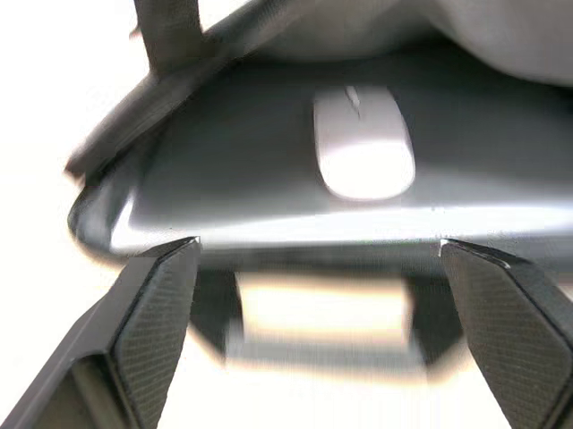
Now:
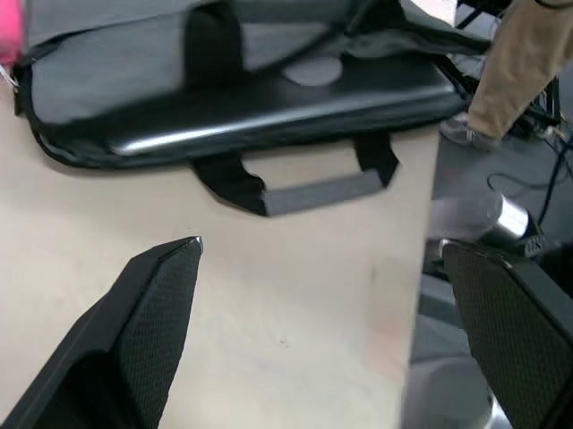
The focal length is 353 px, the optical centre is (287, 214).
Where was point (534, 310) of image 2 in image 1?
on the gripper
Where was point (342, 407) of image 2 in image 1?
out of view
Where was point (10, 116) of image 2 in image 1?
hidden
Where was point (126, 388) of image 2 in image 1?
on the gripper
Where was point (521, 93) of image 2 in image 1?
out of view
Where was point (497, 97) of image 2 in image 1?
out of view
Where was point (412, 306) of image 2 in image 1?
out of view
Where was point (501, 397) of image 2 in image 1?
on the gripper
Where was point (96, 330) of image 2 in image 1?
on the gripper
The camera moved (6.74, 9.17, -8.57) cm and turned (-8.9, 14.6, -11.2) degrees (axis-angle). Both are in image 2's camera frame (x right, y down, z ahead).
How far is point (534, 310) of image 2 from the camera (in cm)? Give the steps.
Match in image 1: it moves with the camera, so can't triangulate
Estimated depth ≈ 6.6 cm
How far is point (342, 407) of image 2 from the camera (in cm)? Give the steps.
Match in image 1: out of view, so can't triangulate
Estimated depth ≈ 17.8 cm
